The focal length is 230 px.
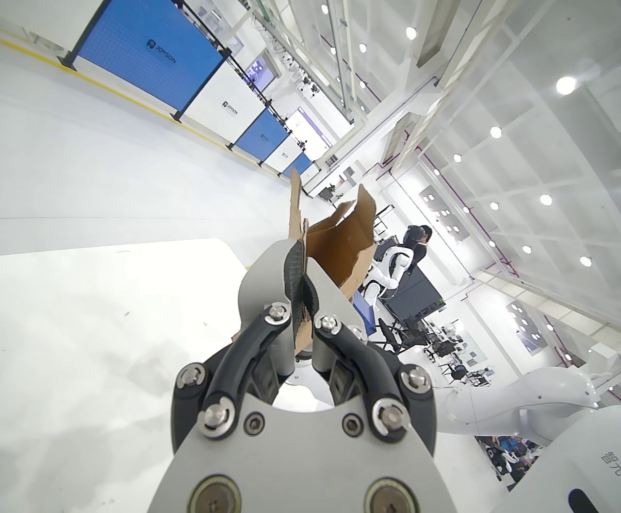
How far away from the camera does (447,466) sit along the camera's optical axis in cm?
313.8

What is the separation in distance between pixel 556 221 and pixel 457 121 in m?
2.68

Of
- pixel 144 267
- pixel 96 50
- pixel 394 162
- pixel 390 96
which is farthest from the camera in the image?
pixel 394 162

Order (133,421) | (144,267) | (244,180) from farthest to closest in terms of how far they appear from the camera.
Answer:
(244,180) > (144,267) > (133,421)

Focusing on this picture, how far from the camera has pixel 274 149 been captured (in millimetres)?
5532

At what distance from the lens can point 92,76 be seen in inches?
81.98

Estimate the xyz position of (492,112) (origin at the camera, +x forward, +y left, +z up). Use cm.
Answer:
(362.6, -317.8, 250.7)

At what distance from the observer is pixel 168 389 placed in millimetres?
374

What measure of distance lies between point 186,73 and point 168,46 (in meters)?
0.41

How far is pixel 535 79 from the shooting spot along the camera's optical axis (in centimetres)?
254.9

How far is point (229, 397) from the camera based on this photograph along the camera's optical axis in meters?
0.06

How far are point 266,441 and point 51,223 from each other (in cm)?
156.2

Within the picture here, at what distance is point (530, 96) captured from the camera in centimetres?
279.3

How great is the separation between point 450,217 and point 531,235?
230.4cm

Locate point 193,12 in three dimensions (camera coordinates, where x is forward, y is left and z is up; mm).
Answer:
(2277, 1168, 2688)

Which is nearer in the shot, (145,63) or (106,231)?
(106,231)

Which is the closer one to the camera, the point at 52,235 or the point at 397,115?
the point at 52,235

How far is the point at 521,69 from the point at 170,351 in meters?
4.60

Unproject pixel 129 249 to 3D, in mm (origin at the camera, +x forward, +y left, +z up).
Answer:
(481, 368, 27)

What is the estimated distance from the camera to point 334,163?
5993 mm

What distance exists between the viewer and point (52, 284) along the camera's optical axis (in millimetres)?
330

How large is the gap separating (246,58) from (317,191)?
361.7 centimetres

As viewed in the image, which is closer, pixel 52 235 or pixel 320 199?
pixel 52 235
